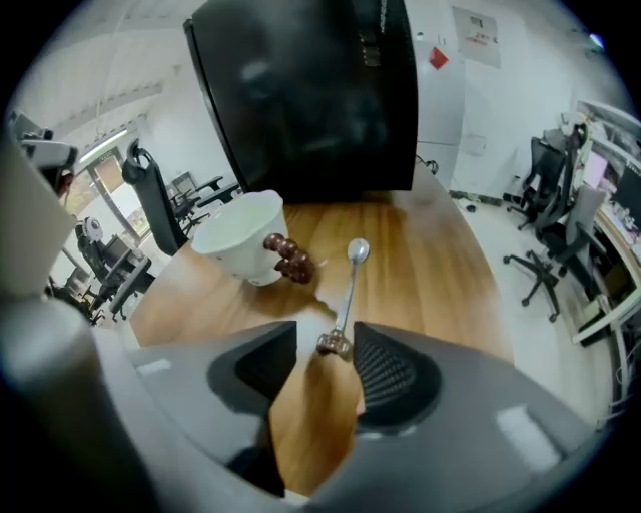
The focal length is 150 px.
Q1. Need the closer of the spot at pixel column 235, row 263 and the spot at pixel column 286, row 303 to the camera.
A1. the spot at pixel column 235, row 263

Q2. Tell me whether the spot at pixel column 204, row 140 is closer to the camera than the spot at pixel column 455, row 305. Write 1 for yes and 0 for no.
A2. 0

Q3. what is distance of the spot at pixel column 195, row 310 to the camera
[centimeters]
A3. 17.3 cm

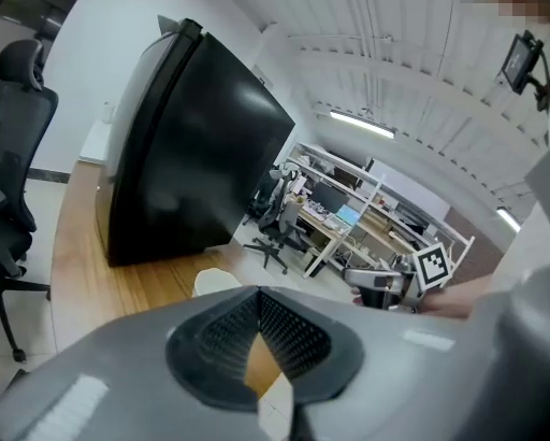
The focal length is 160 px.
Q4. Need the closer of the spot at pixel column 370, row 145 and the spot at pixel column 293, row 283 to the camera.
A4. the spot at pixel column 293, row 283

Q5. Tell me whether the spot at pixel column 268, row 184 is closer to the camera than the spot at pixel column 175, row 178. Write 1 for yes and 0 for no.
A5. 0

Q6. what is distance of the spot at pixel column 317, row 247 to the camera
[centimeters]
A6. 309.8 cm

